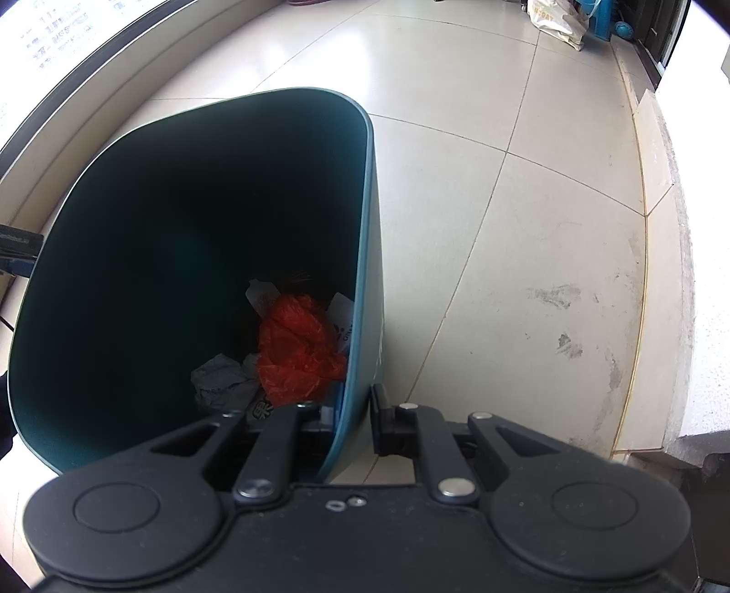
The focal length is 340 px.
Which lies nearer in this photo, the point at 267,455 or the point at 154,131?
the point at 267,455

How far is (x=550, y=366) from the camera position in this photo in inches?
15.30

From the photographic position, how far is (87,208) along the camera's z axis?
6.82 inches

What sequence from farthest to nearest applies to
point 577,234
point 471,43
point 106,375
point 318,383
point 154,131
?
point 471,43, point 577,234, point 318,383, point 106,375, point 154,131

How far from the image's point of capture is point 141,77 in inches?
29.32

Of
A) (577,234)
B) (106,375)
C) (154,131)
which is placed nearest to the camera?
(154,131)

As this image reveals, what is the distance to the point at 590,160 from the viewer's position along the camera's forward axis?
512 millimetres

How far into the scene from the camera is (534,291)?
16.84 inches

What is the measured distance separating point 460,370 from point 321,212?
0.853ft

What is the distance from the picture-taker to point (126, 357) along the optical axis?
22.4 cm

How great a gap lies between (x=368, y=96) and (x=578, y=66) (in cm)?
67.3

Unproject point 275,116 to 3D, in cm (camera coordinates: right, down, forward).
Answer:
(-5.3, -11.2, 16.9)

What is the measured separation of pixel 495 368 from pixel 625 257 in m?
0.307

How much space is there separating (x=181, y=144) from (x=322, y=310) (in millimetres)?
207

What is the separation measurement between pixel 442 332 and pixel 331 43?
89.4 centimetres

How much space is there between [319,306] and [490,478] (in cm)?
28.6

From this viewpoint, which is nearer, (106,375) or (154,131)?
(154,131)

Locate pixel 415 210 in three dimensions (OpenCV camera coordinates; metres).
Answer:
(0.073, -0.151, 0.494)

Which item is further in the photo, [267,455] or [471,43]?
[471,43]

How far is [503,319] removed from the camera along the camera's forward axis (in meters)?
0.419

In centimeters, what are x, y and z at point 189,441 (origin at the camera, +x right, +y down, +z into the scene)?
(-4.6, 3.4, 7.5)

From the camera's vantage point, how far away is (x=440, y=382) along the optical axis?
15.72 inches

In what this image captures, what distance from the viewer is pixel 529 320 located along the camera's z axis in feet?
1.359
